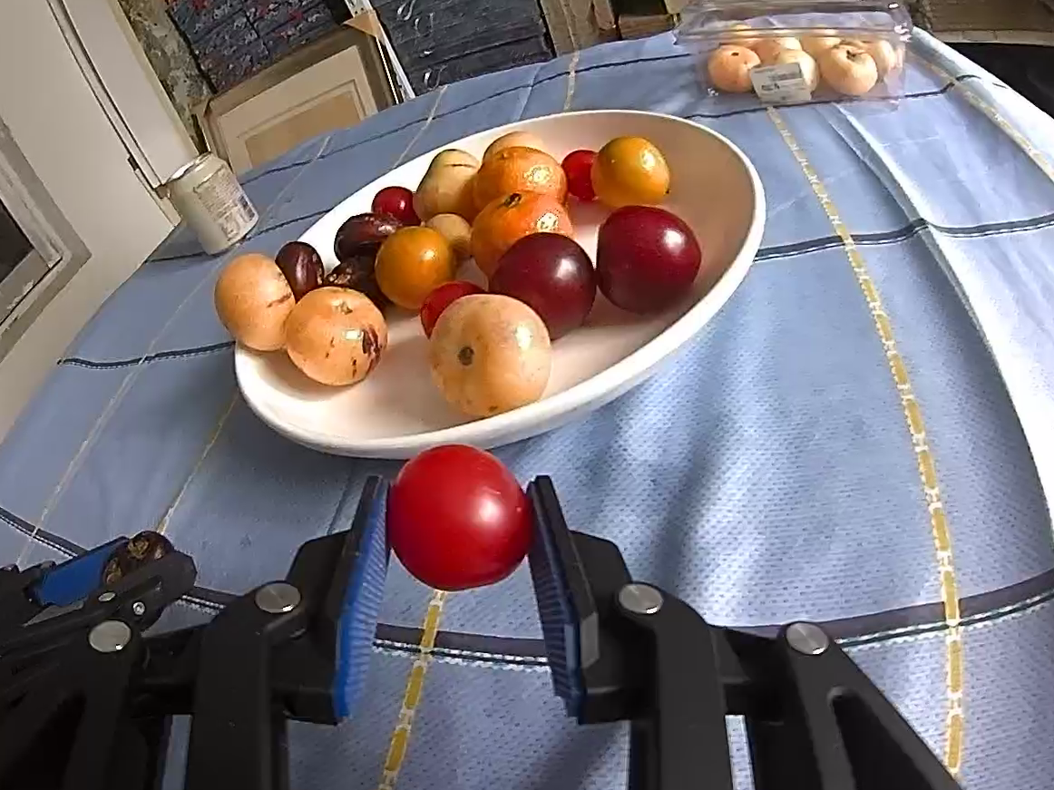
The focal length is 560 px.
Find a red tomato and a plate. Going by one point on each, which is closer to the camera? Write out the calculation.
Red tomato: pixel (456, 521), depth ≈ 10.4 cm
Plate: pixel (391, 415), depth ≈ 22.2 cm
Depths: 10.4 < 22.2
Closer to the camera: red tomato
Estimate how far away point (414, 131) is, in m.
0.538
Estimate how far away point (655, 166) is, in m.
0.241
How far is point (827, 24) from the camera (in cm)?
28.3
